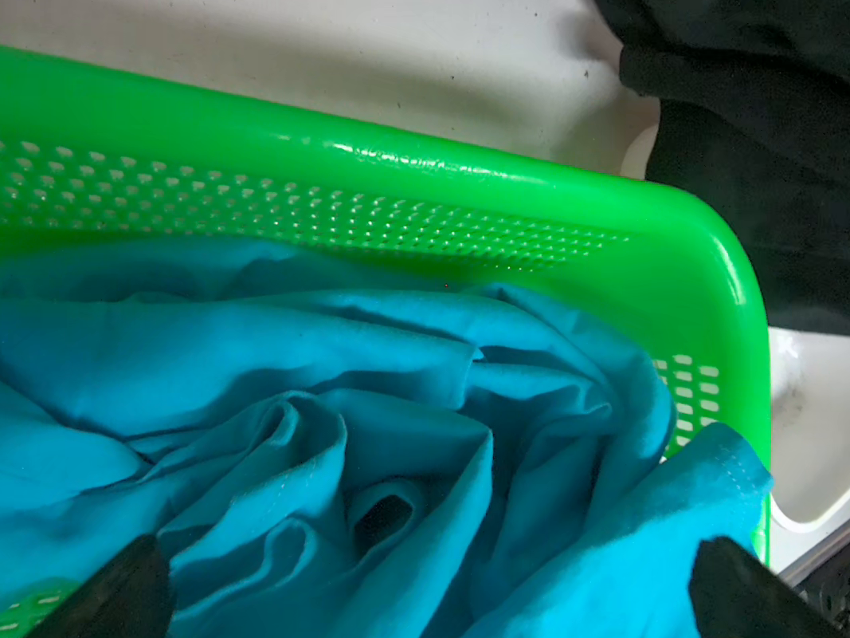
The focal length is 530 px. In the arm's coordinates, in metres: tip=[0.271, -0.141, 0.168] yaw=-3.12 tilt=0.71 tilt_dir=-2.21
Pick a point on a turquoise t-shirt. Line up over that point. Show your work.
Turquoise t-shirt: at (236, 415)
Going straight down, the gripper lands at: (318, 468)
Offset right in the image: about -0.019 m
Offset up in the image: about 0.011 m
Image right, in the arm's axes = (cos(yaw), sin(yaw)) = (cos(-3.12), sin(-3.12)) = (-1.000, -0.022)
Image up, in the arm's axes = (-sin(yaw), cos(yaw)) = (0.022, -1.000)
Move = offset right * image right + offset up * image up = -0.019 * (-1.000, -0.022) + 0.011 * (0.022, -1.000) = (0.019, -0.011) m
Target = tip + move = (0.271, -0.141) + (0.019, -0.011) = (0.290, -0.152) m
Length of the move = sqrt(0.019^2 + (-0.011)^2) = 0.022 m
Lined up to begin with (within 0.02 m)? 0.022 >= 0.02, so no
